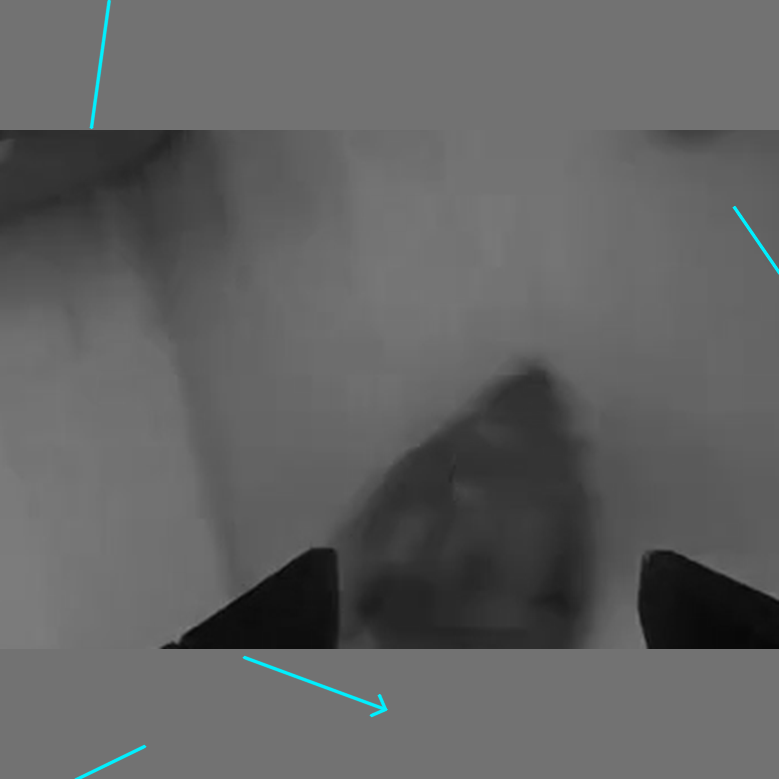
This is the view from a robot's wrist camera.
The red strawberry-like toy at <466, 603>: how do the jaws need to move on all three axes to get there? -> 0.004 m left, then 0.006 m down, then 0.006 m forward
